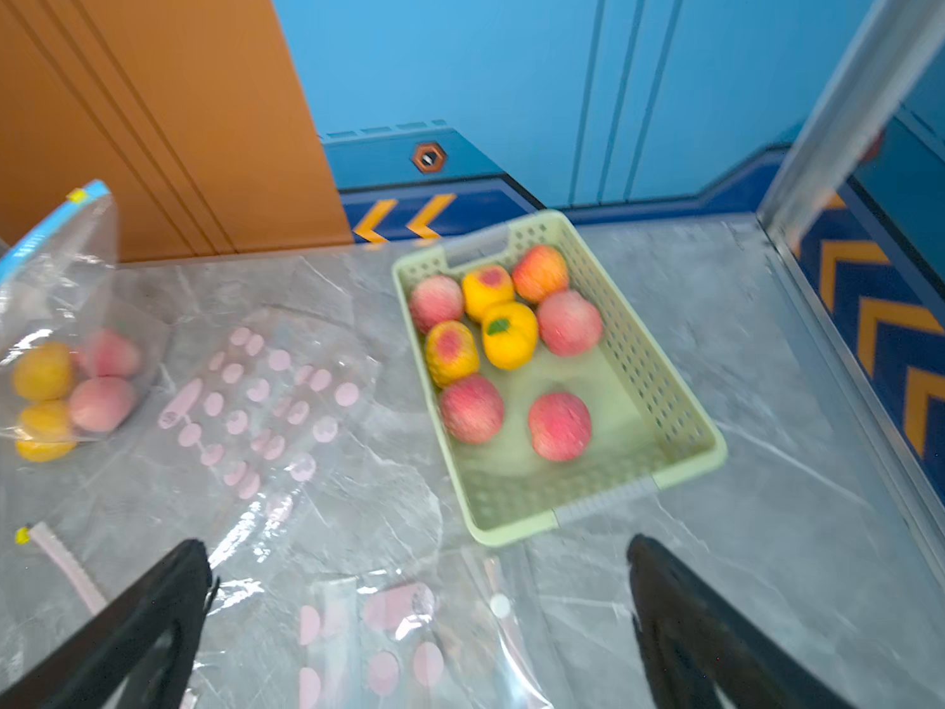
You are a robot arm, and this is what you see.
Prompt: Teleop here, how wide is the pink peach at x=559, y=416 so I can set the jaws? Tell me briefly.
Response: Approximately 2.1 inches.

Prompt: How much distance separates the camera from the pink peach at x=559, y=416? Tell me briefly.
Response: 15.2 inches.

